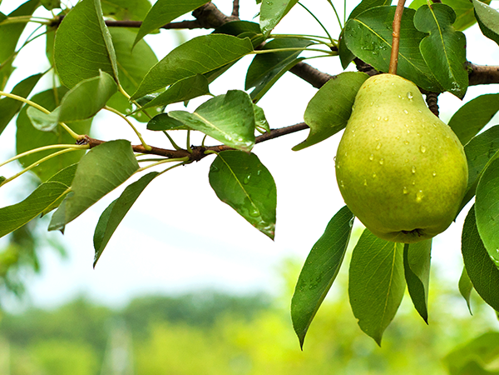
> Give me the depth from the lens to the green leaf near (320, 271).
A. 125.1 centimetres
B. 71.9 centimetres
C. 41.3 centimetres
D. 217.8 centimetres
C
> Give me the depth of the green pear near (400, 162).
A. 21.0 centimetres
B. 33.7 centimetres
B
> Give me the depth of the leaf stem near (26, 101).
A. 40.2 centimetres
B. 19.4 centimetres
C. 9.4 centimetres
A
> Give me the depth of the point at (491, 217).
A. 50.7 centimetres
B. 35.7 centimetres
B
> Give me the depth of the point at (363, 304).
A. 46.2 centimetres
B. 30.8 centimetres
A
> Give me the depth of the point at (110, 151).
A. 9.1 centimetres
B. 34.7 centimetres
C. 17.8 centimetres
B
